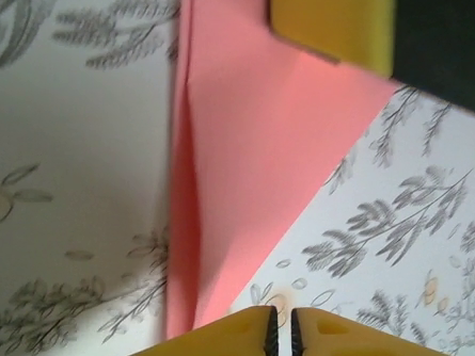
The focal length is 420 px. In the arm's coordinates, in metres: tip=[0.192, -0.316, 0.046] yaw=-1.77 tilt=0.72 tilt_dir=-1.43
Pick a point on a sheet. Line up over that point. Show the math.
Sheet: pixel (53, 7)
Going straight down, the gripper lands at: (212, 276)
Gap right in the picture ≈ -0.032 m
Gap up in the picture ≈ 0.070 m
Picture right, in the arm's axes = (cos(yaw), sin(yaw)) = (cos(-1.77), sin(-1.77)) = (-0.198, -0.980)
Picture up, in the arm's axes = (-sin(yaw), cos(yaw)) = (0.980, -0.198)
Move = gap right × picture right + gap up × picture up = -0.032 × (-0.198, -0.980) + 0.070 × (0.980, -0.198) = (0.075, 0.017) m
Target = tip + move = (0.192, -0.316) + (0.075, 0.017) = (0.267, -0.299) m
Length of the move = √(0.075² + 0.017²) = 0.077 m
Lined up already (within 0.02 m)? 0.077 ≥ 0.02, so no
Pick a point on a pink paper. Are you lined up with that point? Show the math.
Pink paper: pixel (279, 113)
Going straight down, the gripper lands at: (212, 276)
Gap right in the picture ≈ 0.025 m
Gap up in the picture ≈ 0.045 m
Picture right, in the arm's axes = (cos(yaw), sin(yaw)) = (cos(-1.77), sin(-1.77)) = (-0.198, -0.980)
Picture up, in the arm's axes = (-sin(yaw), cos(yaw)) = (0.980, -0.198)
Move = gap right × picture right + gap up × picture up = 0.025 × (-0.198, -0.980) + 0.045 × (0.980, -0.198) = (0.039, -0.033) m
Target = tip + move = (0.192, -0.316) + (0.039, -0.033) = (0.231, -0.349) m
Length of the move = √(0.039² + (-0.033)²) = 0.051 m
Lined up (within 0.02 m)? 0.051 ≥ 0.02, so no
